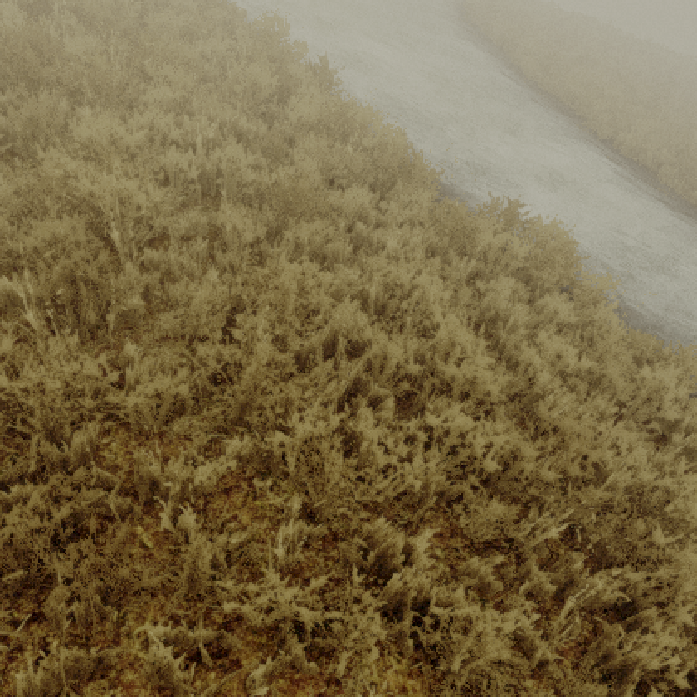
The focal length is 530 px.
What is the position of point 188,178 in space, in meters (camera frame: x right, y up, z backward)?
(-1.65, 1.73, -5.86)

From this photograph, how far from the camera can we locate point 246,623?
2.92m

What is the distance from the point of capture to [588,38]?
21931 mm

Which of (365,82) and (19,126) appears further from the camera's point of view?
(365,82)

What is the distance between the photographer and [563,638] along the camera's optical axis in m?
3.33

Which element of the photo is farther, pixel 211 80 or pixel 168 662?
pixel 211 80

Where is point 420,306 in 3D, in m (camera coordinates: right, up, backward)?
(0.72, 0.39, -5.22)

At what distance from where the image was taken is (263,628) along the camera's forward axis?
9.59 feet

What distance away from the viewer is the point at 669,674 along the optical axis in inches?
120

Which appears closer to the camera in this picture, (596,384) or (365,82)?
(596,384)

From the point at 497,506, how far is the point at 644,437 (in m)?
2.34

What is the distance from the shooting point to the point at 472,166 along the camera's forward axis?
9.63 meters

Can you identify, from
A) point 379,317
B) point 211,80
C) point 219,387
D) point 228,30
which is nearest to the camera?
point 219,387

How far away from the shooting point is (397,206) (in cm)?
648

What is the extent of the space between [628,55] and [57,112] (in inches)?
1012

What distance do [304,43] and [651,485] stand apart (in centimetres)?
912

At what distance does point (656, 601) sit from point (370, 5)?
18.2 m

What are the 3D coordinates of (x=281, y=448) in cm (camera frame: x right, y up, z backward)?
(-42, -65, -337)

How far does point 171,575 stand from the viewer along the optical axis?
278 centimetres

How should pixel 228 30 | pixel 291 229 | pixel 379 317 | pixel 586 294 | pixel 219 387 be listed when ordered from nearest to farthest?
1. pixel 219 387
2. pixel 379 317
3. pixel 291 229
4. pixel 586 294
5. pixel 228 30

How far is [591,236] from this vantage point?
896 cm

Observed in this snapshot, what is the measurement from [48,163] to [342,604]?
13.4ft

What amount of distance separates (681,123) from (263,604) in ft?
62.8
